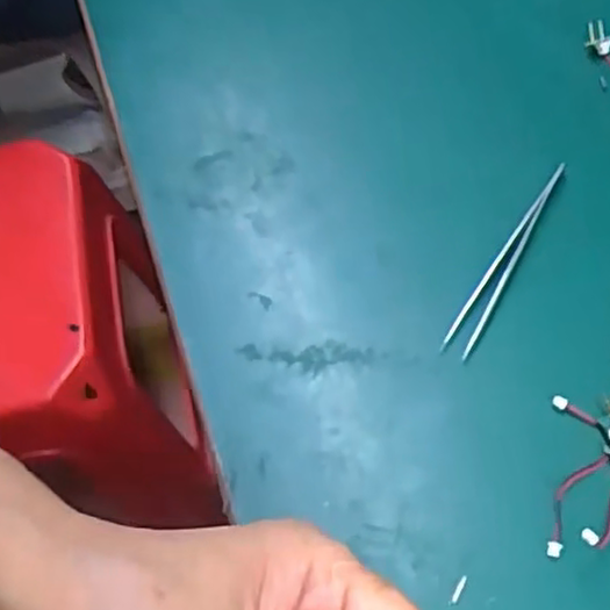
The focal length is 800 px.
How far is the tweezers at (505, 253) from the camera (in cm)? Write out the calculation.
Opposite edges: (565, 163), (462, 352)
Real span parallel to the image plane ≈ 9.2 cm
Span in the image = sqrt((565 - 462)^2 + (352 - 163)^2) = 215 px
Distance from the camera = focal length * real span / span in the image = 800 * 9.2 / 215 = 34.2 cm
